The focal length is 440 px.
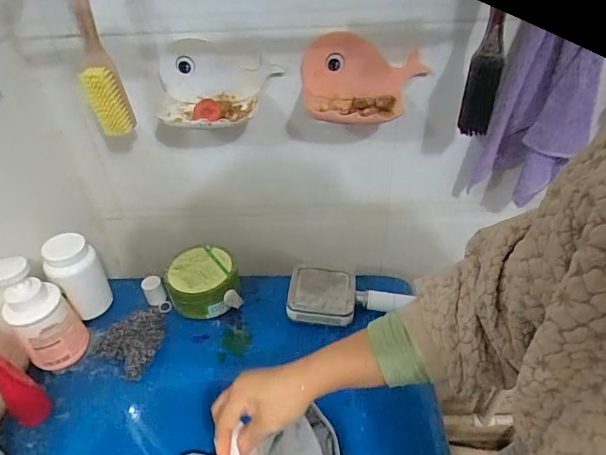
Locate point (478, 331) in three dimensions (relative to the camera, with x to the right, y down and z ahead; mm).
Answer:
(156, 92, 389)

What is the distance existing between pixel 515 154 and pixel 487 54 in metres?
0.174

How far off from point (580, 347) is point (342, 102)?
16.37 inches

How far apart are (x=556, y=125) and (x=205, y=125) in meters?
0.429

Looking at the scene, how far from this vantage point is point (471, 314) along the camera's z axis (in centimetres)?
38.7

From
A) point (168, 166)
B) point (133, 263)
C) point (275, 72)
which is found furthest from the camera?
point (133, 263)

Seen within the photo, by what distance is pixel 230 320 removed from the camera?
0.615 metres

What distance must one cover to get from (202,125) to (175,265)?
20.8 cm

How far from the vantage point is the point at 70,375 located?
0.554 meters

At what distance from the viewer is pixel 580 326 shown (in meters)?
0.239

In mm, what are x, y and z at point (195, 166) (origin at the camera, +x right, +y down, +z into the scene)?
(-166, -95, 679)

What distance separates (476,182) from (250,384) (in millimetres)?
424

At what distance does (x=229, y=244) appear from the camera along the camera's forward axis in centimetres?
76.1

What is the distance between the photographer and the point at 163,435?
54.2cm

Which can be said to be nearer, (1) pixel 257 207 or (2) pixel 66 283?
(2) pixel 66 283

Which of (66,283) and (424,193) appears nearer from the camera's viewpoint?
(66,283)

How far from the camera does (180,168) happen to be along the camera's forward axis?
68.2 centimetres

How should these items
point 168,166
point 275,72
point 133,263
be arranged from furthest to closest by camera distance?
point 133,263, point 168,166, point 275,72

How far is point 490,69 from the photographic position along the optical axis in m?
0.499

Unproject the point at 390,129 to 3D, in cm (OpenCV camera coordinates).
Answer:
(12.2, -13.7, 61.6)

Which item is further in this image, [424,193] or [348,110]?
[424,193]

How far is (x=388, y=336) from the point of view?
1.417 feet

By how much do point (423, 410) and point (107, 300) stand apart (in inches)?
17.80
